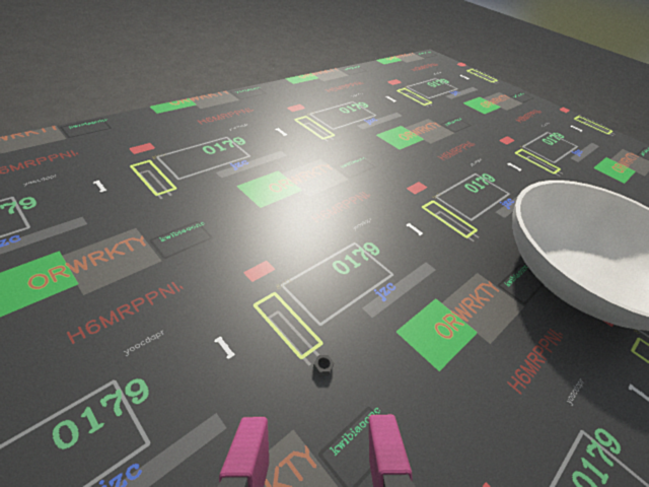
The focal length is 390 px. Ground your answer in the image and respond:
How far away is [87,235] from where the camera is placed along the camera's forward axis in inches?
10.09

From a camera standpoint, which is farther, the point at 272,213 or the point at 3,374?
the point at 272,213

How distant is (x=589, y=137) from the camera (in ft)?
1.590

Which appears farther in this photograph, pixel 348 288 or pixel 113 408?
pixel 348 288

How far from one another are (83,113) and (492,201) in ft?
5.938

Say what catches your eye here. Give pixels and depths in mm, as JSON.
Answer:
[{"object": "nut", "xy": [327, 361], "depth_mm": 213}, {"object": "bowl", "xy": [587, 249], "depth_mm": 314}]

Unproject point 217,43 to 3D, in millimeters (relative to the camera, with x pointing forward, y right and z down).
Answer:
(2431, -671, -1256)

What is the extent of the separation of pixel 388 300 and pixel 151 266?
0.153m

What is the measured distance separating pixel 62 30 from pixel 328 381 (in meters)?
2.837

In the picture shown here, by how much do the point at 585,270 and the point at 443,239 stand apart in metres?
0.108

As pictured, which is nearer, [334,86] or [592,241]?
[592,241]

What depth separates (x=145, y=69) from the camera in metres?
2.019

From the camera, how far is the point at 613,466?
196 millimetres

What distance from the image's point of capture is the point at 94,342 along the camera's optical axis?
0.205 meters

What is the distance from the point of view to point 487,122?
475mm

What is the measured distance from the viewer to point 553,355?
0.239 meters

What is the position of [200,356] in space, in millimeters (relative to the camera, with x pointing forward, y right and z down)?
(207, -66, 60)

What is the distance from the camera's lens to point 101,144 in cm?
33.1
